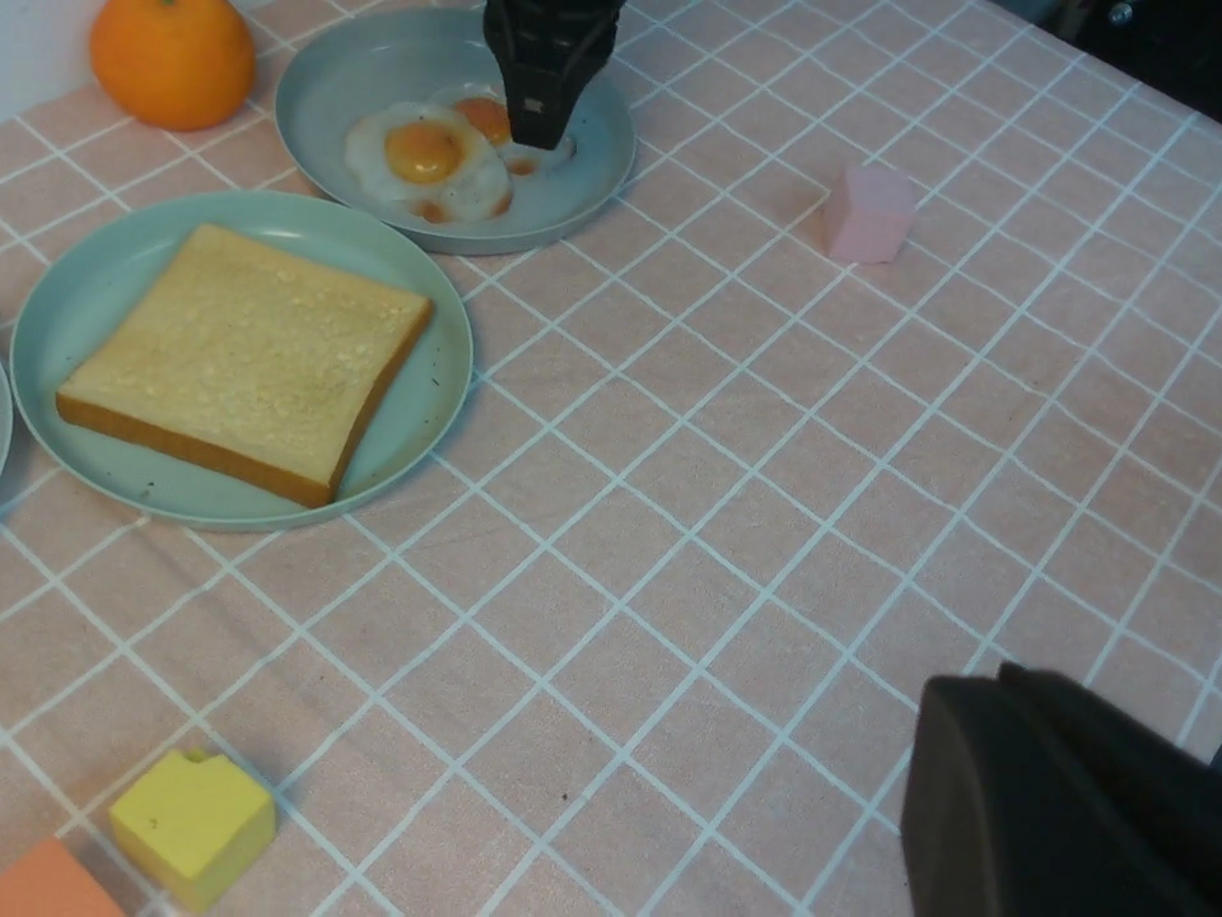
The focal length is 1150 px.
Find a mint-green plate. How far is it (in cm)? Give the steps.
Position in the image: (91, 288)
Endpoints: (10, 361), (471, 361)
Size in pixels = 471 - 10 = 461 px
True size ≈ 19.0 cm
Distance = focal length · true size / size in pixels = 1150 · 19.0 / 461 = 47.4 cm
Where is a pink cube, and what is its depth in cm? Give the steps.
Position in the image: (866, 212)
Endpoints: (868, 166), (868, 263)
Size in pixels = 263 - 166 = 97 px
True size ≈ 4.9 cm
Distance = focal length · true size / size in pixels = 1150 · 4.9 / 97 = 58.1 cm
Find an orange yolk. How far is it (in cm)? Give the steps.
Position in the image: (419, 144)
Endpoints: (385, 152), (461, 152)
Size in pixels = 461 - 385 = 76 px
True size ≈ 3.9 cm
Distance = focal length · true size / size in pixels = 1150 · 3.9 / 76 = 59.0 cm
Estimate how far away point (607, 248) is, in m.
0.58
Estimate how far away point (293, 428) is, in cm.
46.5
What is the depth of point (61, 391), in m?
0.46
